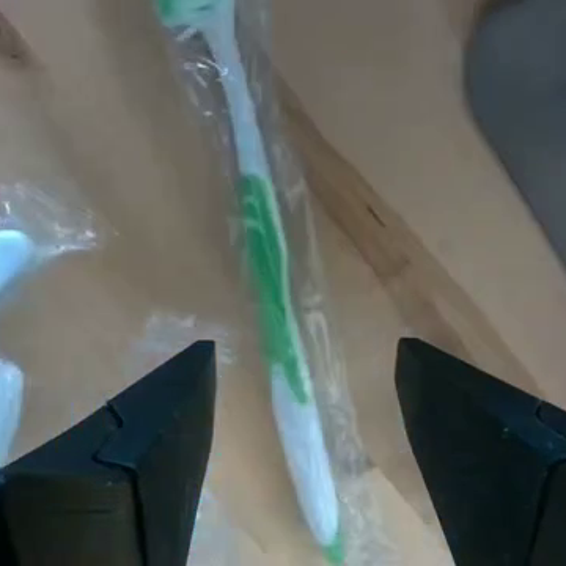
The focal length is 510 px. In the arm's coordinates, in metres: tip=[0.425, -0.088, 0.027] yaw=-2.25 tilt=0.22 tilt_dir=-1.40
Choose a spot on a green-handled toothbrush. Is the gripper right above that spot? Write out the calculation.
Green-handled toothbrush: at (297, 418)
Spot straight below the gripper: (292, 325)
Offset right in the image ≈ 0.001 m
Offset up in the image ≈ -0.027 m
Image right, in the arm's axes = (cos(yaw), sin(yaw)) = (cos(-2.25), sin(-2.25)) = (-0.628, -0.778)
Image up, in the arm's axes = (-sin(yaw), cos(yaw)) = (0.778, -0.628)
Move = offset right × image right + offset up × image up = 0.001 × (-0.628, -0.778) + (-0.027) × (0.778, -0.628) = (-0.022, 0.016) m
Goal = tip + move = (0.425, -0.088) + (-0.022, 0.016) = (0.403, -0.072) m
Length of the move = √((-0.022)² + 0.016²) = 0.027 m
Lined up (within 0.02 m)? 0.027 ≥ 0.02, so no
